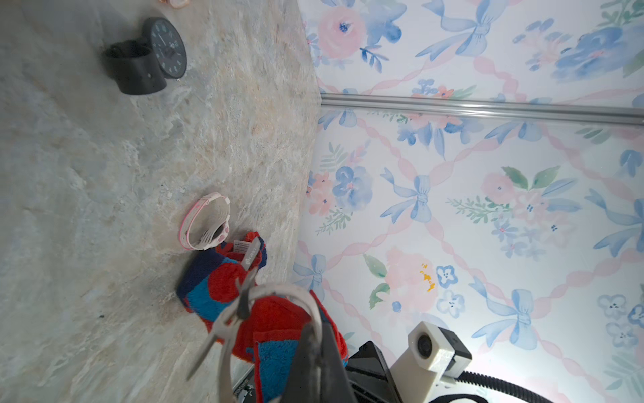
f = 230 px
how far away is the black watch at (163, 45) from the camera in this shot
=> 18.3 centimetres
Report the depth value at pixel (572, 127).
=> 64.9 centimetres
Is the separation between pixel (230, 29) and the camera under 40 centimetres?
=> yes
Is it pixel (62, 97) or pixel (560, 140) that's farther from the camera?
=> pixel (560, 140)
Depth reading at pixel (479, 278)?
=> 64.5 centimetres
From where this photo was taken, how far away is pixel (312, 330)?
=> 8.6 centimetres
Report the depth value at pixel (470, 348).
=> 62.7 centimetres
